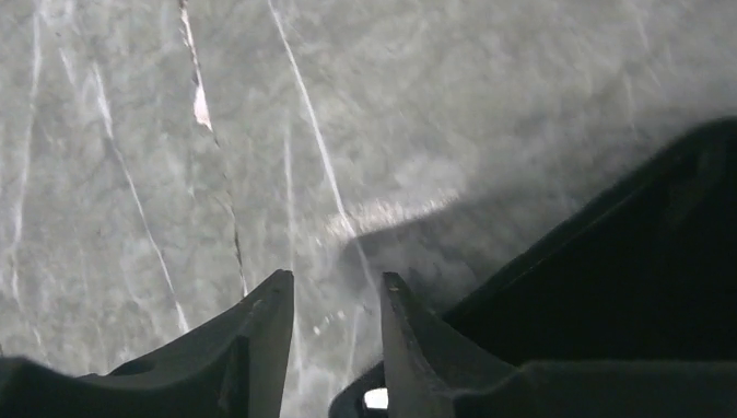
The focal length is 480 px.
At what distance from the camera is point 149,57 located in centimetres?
18.6

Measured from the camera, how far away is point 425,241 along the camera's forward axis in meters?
0.14

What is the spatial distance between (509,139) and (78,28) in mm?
190

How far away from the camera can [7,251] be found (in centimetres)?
26.5

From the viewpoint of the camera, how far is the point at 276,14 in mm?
156

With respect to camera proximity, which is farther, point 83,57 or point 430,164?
point 83,57

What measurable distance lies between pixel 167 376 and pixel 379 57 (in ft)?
0.35

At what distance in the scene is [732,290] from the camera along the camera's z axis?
10.9 cm

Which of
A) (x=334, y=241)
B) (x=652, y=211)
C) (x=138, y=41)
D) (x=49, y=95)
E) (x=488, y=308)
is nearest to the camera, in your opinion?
(x=652, y=211)

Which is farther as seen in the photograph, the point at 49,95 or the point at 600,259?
the point at 49,95

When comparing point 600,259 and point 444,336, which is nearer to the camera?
point 444,336

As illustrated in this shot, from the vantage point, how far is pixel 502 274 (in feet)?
0.44

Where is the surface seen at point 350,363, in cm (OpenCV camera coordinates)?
(-0.6, 5.4, 16.5)

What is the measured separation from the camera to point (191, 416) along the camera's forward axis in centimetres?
6.1

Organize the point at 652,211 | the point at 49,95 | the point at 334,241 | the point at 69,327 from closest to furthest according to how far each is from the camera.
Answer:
the point at 652,211 → the point at 334,241 → the point at 49,95 → the point at 69,327

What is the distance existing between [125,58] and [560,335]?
0.19m

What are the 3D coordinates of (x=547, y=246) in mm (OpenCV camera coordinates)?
(48, 10, 128)

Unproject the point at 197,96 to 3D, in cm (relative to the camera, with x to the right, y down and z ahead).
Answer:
(-6.5, -4.2, 17.8)

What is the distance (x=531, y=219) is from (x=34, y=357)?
0.29 m

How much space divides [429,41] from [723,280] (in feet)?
0.31

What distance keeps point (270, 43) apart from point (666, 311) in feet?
0.46

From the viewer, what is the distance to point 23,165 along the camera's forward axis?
0.24m

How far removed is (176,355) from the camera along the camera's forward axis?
8.1cm
